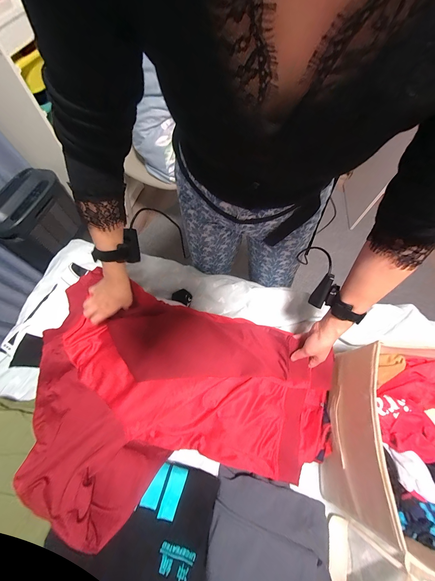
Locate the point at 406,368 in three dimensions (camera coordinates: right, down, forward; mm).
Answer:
(442, 182, 544)

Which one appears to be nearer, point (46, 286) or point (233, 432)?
point (233, 432)

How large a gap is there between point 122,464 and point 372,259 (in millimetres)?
629

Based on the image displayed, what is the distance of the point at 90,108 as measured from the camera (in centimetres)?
24.1

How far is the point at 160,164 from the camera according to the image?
1027 millimetres

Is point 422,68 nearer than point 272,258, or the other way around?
point 422,68

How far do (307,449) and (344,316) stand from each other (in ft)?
1.021

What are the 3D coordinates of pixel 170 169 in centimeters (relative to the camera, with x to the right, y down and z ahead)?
(-20.8, -53.6, 103.0)

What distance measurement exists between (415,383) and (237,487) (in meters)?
0.462

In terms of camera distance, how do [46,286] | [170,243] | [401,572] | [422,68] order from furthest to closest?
1. [170,243]
2. [46,286]
3. [401,572]
4. [422,68]

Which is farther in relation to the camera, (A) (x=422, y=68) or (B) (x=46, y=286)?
(B) (x=46, y=286)

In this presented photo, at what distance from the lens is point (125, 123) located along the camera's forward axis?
0.938 ft

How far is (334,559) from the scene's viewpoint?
472 mm

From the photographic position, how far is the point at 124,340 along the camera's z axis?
1.781ft

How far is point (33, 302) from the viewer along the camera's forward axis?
67.4 centimetres

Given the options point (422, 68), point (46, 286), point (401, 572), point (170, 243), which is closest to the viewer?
point (422, 68)

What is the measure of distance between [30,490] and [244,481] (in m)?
0.431

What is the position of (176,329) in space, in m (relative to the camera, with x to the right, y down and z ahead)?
(-0.105, 0.099, 0.594)

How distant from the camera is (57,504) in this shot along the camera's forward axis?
1.445 feet

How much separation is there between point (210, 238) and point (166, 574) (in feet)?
2.317

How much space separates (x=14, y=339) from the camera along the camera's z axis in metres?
0.570

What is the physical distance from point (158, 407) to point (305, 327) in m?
0.439

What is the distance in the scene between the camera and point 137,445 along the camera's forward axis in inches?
20.99
